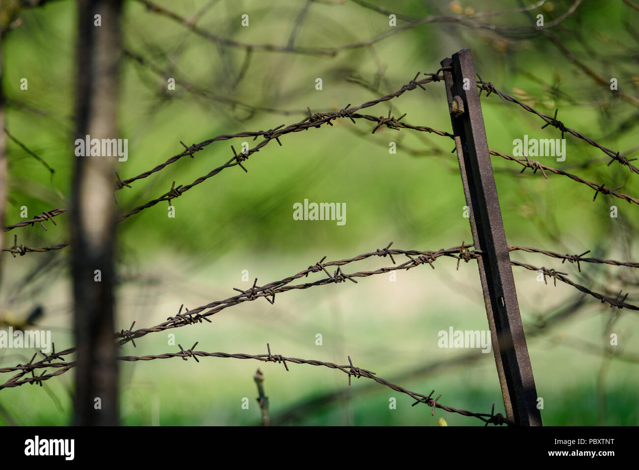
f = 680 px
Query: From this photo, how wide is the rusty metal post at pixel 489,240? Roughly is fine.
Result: 0.05 m
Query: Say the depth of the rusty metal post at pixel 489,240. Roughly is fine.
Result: 1.12 m
